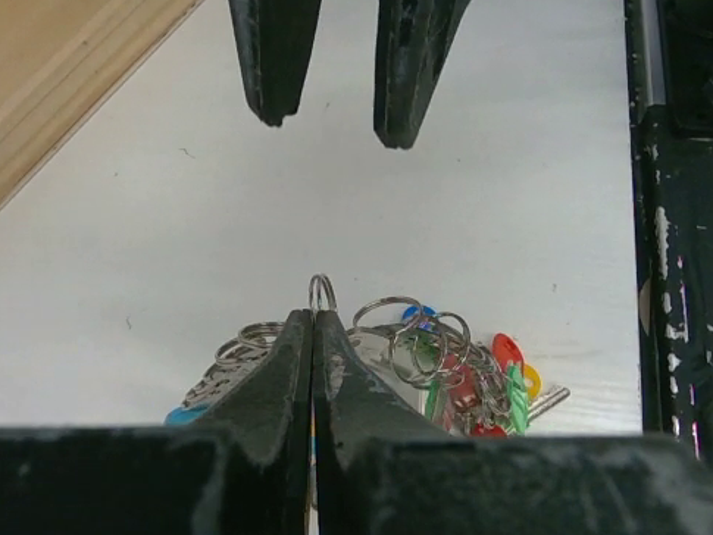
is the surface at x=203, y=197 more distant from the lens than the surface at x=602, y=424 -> yes
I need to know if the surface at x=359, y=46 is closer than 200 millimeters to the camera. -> no
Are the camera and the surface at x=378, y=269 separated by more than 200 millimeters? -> yes
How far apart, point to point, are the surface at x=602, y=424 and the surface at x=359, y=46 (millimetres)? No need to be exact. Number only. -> 314
